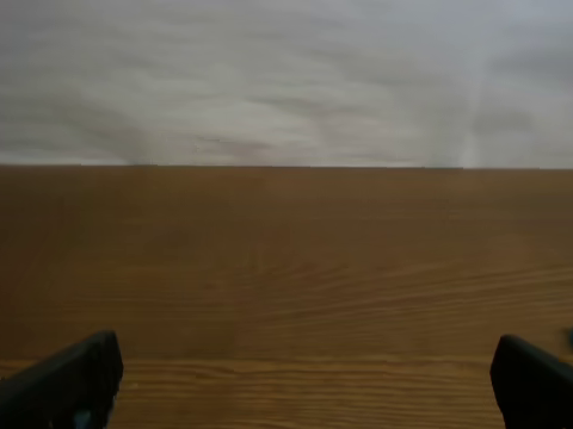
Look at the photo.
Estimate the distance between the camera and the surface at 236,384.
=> It's 28.8 cm away.
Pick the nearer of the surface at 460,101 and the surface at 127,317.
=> The surface at 127,317 is nearer.
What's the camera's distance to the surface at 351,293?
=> Somewhere near 37.0 cm.
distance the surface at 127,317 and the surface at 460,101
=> Approximately 53.6 cm.
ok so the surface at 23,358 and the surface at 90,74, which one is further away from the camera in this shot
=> The surface at 90,74 is farther.
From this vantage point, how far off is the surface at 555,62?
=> 54.3 cm.
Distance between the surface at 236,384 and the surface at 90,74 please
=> Around 50.8 cm, point to point.
